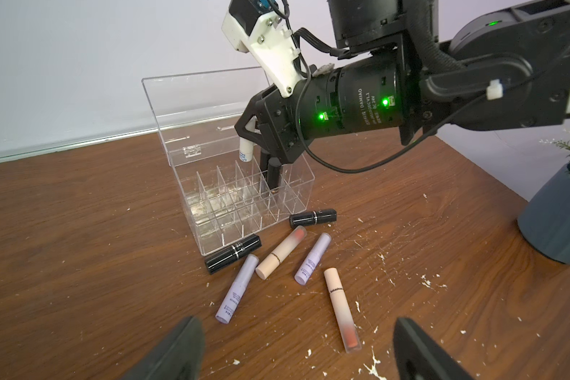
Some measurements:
<question>Coming at the lilac tube at (237,288) from the side nearest the gripper: is that from the left or right in the image?</question>
<answer>right</answer>
<question>Suppose a robot labels objects in order along a horizontal pass, and the lilac tube at (237,288) gets an earlier label than the peach-beige tube at (341,310). Did it start at the right or left?</question>
<answer>left</answer>
